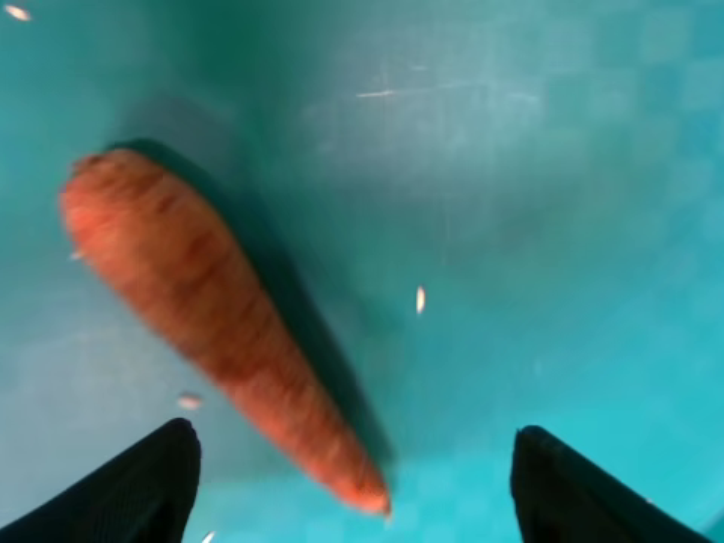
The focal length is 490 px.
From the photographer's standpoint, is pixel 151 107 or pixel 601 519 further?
pixel 151 107

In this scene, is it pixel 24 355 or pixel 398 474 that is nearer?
pixel 24 355

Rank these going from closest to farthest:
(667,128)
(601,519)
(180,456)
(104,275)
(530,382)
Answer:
1. (601,519)
2. (180,456)
3. (104,275)
4. (667,128)
5. (530,382)

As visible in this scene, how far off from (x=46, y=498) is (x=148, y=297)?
0.263 feet

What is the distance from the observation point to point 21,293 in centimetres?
11.9

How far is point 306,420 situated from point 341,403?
0.015m

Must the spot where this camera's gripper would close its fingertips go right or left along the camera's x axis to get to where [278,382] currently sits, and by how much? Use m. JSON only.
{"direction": "left", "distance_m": 0.020}

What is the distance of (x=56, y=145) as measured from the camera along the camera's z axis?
109 millimetres

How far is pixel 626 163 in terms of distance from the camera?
0.131 metres

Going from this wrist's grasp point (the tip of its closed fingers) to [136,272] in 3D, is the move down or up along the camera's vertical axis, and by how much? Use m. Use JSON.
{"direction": "up", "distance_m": 0.034}

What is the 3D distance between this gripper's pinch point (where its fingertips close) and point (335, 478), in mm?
53

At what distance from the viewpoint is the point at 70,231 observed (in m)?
0.116

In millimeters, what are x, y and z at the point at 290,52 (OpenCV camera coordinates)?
(-16, -49, 110)

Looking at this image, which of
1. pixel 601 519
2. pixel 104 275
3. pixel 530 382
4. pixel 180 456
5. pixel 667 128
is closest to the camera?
pixel 601 519

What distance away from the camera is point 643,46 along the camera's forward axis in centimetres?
12.1

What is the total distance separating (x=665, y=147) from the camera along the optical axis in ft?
0.431

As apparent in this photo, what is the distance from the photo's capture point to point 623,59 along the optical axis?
122mm

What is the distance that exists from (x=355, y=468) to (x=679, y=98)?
13.4cm

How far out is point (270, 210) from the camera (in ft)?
0.398

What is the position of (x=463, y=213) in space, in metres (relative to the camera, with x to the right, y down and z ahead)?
(0.027, -0.015, 0.129)

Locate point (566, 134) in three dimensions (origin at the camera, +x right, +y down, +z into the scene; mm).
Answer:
(52, -35, 126)

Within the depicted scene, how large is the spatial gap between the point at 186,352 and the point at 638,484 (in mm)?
162

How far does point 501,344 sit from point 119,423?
0.363 feet

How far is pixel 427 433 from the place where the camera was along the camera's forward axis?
0.497 feet

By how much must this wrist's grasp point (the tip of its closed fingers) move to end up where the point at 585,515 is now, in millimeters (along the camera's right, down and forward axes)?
(33, 0, -28)

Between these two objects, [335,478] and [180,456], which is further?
[335,478]

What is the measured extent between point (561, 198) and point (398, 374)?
67mm
